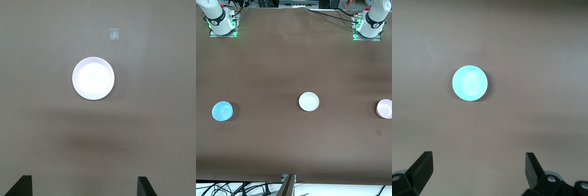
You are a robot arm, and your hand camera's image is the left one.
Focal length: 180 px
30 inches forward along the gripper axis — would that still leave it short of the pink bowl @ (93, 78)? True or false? False.
